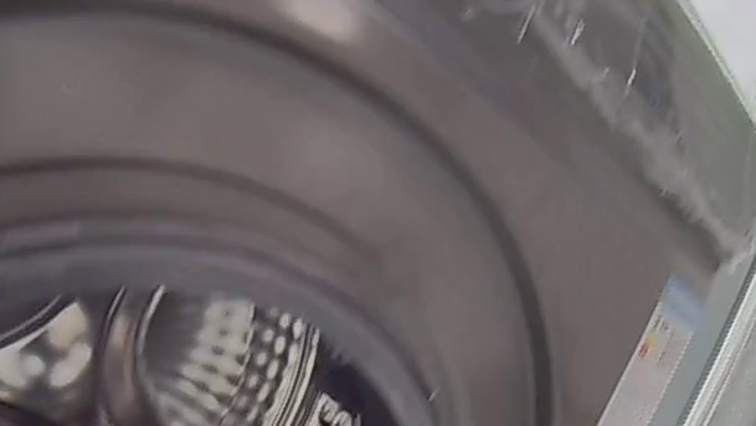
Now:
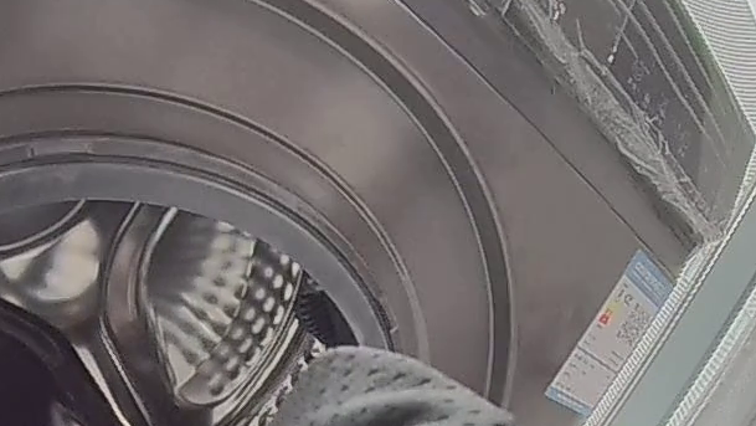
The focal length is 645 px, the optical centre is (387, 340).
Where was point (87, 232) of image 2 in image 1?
[76, 315]
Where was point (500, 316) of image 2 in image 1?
[540, 363]
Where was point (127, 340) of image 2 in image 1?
[129, 423]
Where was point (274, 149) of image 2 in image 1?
[285, 213]
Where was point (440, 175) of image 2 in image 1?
[463, 222]
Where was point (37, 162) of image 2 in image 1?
[17, 254]
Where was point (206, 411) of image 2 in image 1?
out of view
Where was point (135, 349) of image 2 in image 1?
out of view
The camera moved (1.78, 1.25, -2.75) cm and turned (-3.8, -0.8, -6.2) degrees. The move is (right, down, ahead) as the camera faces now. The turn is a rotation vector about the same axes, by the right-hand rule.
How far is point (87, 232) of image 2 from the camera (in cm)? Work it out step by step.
Same point in image 1: (76, 315)
Lens distortion: too large to triangulate
Depth ≈ 48.3 cm
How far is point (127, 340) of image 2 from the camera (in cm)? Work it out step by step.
Same point in image 1: (129, 423)
Lens distortion: too large to triangulate
Depth ≈ 55.4 cm
